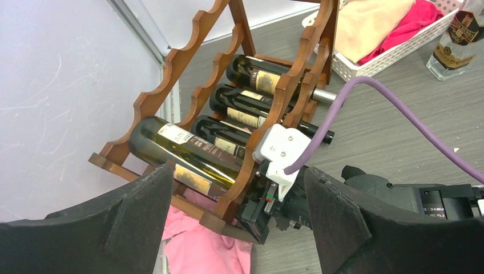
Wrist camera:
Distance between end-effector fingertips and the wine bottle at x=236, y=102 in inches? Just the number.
16.9
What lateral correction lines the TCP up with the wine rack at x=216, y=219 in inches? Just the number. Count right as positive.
-1.1
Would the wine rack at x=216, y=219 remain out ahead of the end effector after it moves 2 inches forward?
Nope.
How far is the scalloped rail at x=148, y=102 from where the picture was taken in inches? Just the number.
15.5
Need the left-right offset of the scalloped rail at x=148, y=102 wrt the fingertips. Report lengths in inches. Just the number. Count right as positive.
-5.8
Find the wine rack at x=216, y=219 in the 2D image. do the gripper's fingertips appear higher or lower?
Higher.
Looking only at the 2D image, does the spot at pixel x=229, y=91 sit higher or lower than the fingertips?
Higher.
